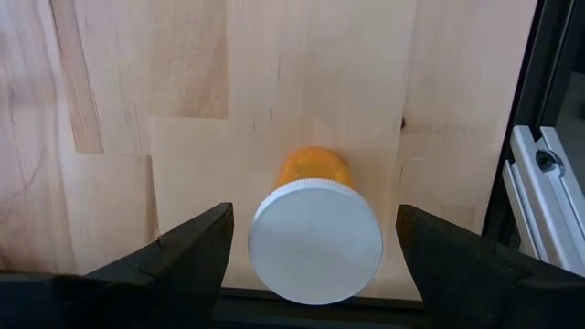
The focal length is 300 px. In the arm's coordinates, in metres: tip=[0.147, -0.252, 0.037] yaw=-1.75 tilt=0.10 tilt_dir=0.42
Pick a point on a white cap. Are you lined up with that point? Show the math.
White cap: pixel (315, 236)
Spot straight below the gripper: (321, 218)
Offset right in the image ~ -0.003 m
Offset up in the image ~ 0.003 m
Image right, in the arm's axes = (cos(yaw), sin(yaw)) = (cos(-1.75), sin(-1.75)) = (-0.178, -0.984)
Image up, in the arm's axes = (-sin(yaw), cos(yaw)) = (0.984, -0.178)
Move = offset right * image right + offset up * image up = -0.003 * (-0.178, -0.984) + 0.003 * (0.984, -0.178) = (0.003, 0.002) m
Goal = tip + move = (0.147, -0.252) + (0.003, 0.002) = (0.150, -0.250) m
Distance to move = sqrt(0.003**2 + 0.002**2) = 0.004 m
Lined up (within 0.02 m)? 0.004 < 0.02, so yes
